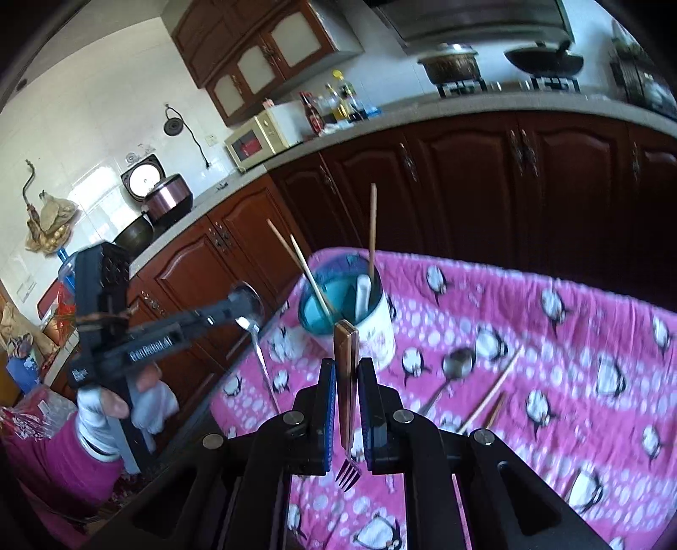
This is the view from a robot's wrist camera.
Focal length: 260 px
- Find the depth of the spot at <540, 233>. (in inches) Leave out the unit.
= 27.7
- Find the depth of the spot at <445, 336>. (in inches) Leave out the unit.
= 14.2
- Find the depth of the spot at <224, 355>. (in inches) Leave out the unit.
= 48.3
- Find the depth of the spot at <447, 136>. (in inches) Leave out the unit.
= 26.6
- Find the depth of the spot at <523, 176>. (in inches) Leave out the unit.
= 24.0
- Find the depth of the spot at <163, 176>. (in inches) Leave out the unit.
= 44.4
